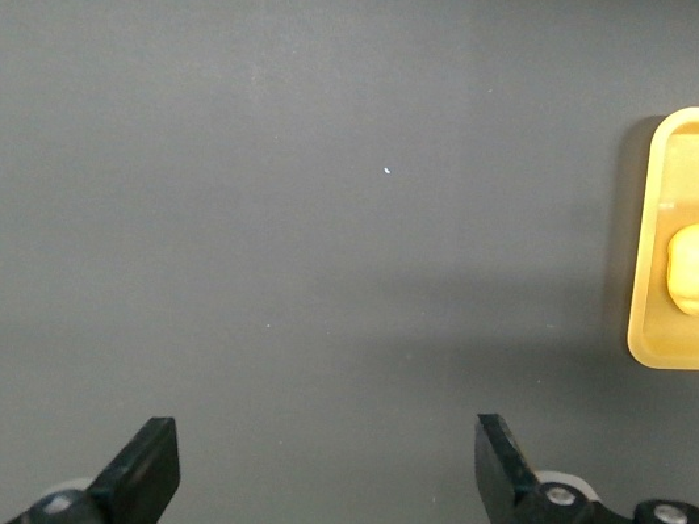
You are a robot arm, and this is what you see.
distance between pixel [125, 441] and pixel [505, 444] (m) ... 0.60
nearer of pixel [427, 352] and pixel [505, 444] ... pixel [505, 444]
pixel [5, 88] depth value (m) ... 0.53
pixel [677, 19] distance to camera (m) ... 0.47
camera proximity pixel [125, 441] vs pixel [348, 34] ... pixel [348, 34]
